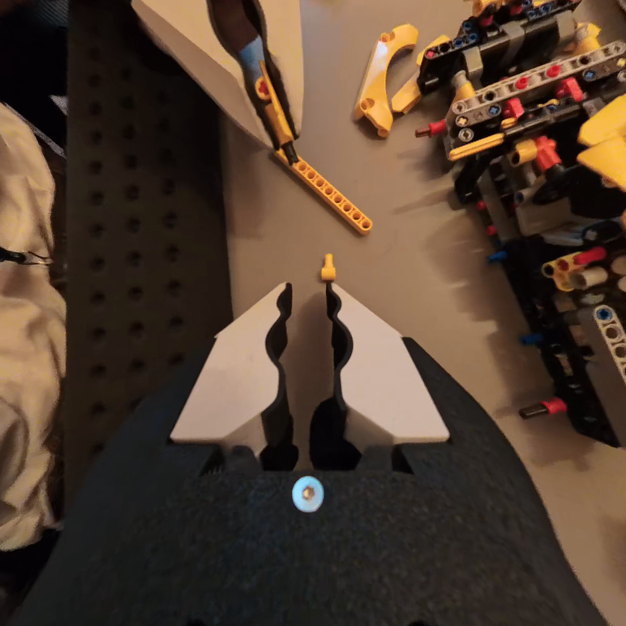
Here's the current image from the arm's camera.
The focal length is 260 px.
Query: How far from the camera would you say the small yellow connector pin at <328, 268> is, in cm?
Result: Approximately 15.8 cm.
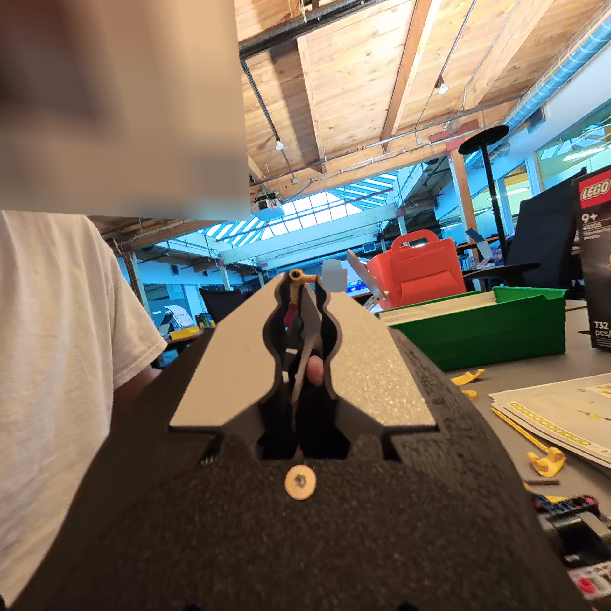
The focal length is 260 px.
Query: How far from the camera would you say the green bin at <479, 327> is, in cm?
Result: Approximately 42.2 cm.
